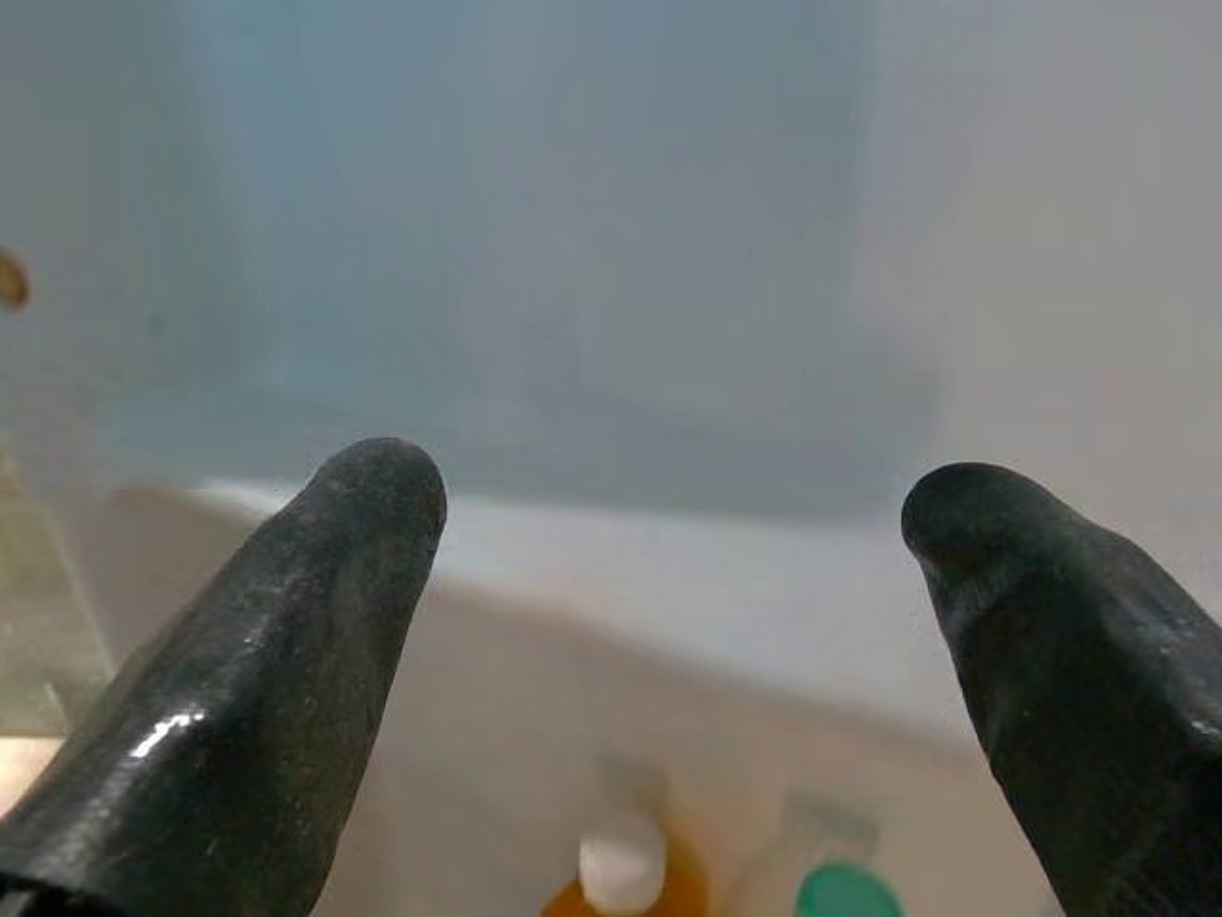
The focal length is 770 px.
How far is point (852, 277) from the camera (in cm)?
16.6
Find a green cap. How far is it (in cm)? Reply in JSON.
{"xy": [842, 889], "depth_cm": 21.7}
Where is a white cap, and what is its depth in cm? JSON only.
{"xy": [621, 854], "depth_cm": 25.1}
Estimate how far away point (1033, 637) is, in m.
0.074
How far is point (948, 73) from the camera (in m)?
0.143
